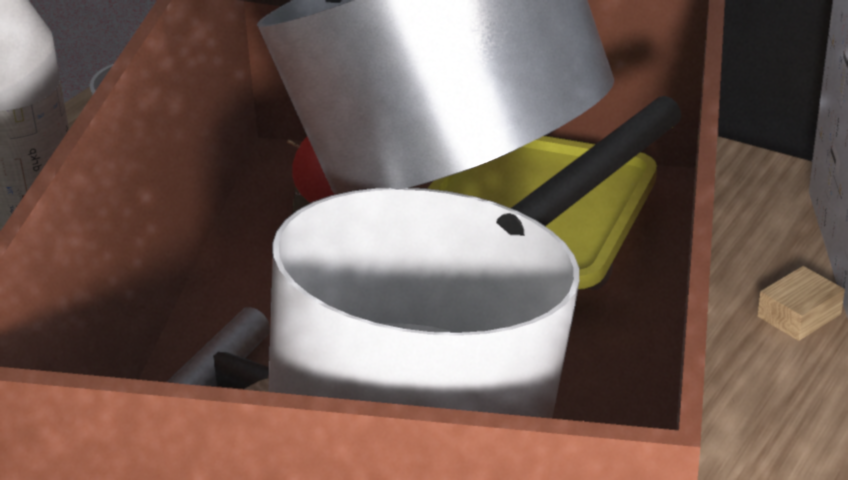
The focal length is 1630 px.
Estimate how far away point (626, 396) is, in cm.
112.8
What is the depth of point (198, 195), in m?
1.266
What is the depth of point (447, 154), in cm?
95.2
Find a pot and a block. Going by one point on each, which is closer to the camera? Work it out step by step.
Pot: at (437, 288), depth ≈ 100.1 cm
Block: at (800, 303), depth ≈ 117.6 cm
Comparison: 100.1 < 117.6
Closer: pot
